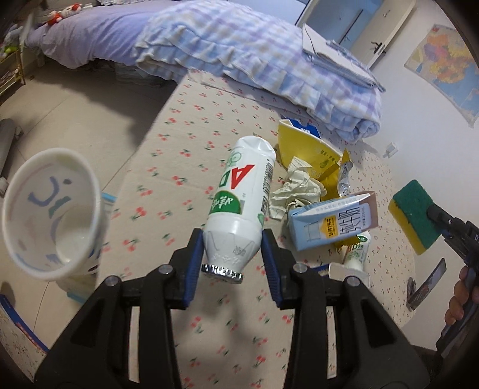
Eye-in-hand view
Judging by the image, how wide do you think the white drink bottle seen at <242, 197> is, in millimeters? approx. 36 mm
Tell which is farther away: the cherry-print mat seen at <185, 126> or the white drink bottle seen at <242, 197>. the cherry-print mat
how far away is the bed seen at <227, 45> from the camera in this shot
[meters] approx. 0.329 m
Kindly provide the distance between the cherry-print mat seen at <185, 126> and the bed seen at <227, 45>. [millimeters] approx. 245 mm
